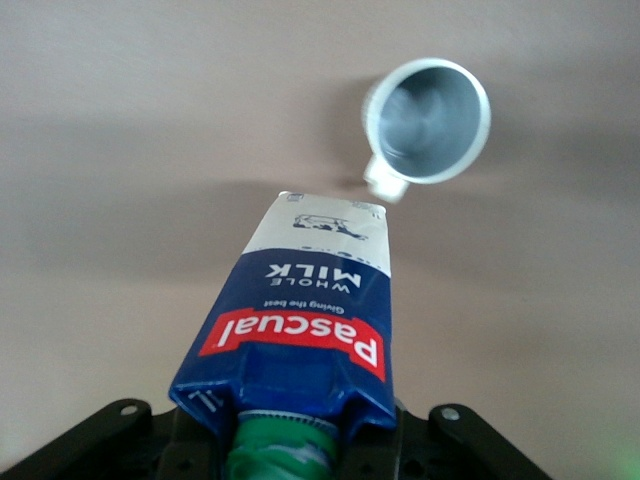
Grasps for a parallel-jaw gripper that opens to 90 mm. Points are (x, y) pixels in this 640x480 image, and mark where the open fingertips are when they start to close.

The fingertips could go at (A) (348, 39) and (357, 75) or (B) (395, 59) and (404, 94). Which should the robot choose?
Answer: B

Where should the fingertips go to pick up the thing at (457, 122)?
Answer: [[373, 201], [401, 147]]

